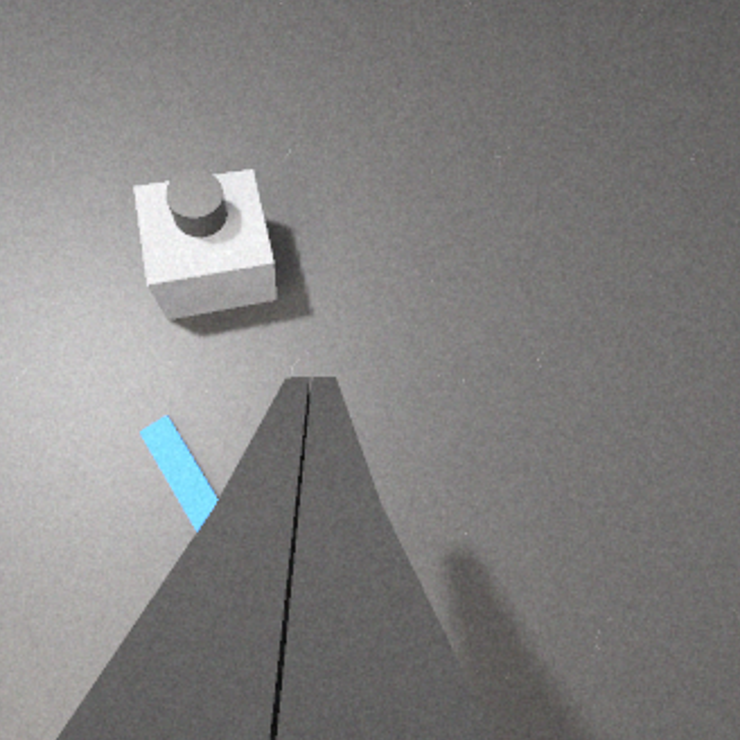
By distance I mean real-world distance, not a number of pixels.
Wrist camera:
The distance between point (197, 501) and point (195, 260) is 13.2 centimeters.
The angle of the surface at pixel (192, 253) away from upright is 90°.
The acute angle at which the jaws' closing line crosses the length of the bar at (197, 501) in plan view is 56°.
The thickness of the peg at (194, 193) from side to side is 3.0 centimeters.
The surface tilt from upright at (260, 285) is 0°.
